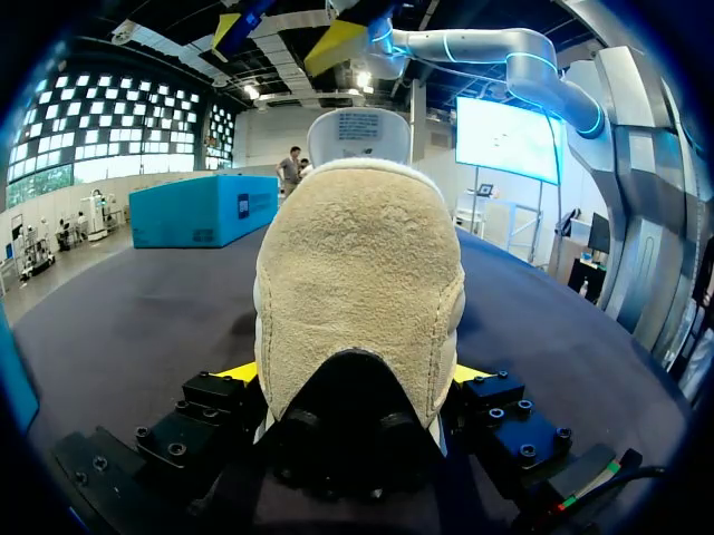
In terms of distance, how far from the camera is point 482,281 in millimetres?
307

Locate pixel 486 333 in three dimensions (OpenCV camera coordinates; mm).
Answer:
(120, 55, 186)

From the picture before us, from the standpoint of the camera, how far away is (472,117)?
1496 millimetres

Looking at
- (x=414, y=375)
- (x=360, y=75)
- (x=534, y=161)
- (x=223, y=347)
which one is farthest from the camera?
(x=360, y=75)

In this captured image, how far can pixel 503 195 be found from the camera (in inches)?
122.58

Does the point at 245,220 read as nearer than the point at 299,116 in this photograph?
Yes

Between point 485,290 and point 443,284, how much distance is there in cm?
25.8

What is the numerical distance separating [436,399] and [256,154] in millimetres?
7449

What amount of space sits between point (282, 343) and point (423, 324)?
0.041 metres

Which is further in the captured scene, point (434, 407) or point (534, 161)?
point (534, 161)

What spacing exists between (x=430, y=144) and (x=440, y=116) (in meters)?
0.835

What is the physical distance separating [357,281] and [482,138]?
6.991ft

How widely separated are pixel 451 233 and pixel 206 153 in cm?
727.5

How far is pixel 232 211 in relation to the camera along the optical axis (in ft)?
1.396

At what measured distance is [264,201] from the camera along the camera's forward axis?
59.8 centimetres

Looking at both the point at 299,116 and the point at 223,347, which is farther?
the point at 299,116

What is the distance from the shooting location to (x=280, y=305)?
6.6 cm

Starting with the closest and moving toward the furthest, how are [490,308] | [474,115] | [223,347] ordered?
[223,347]
[490,308]
[474,115]

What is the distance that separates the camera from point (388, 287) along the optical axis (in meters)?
0.064

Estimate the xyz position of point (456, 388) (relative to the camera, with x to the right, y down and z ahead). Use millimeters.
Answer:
(36, 41, 71)

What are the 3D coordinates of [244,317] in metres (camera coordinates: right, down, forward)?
(-0.100, 0.040, 0.195)

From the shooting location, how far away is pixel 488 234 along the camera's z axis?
345.3 centimetres

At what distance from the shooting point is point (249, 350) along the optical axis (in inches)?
6.09
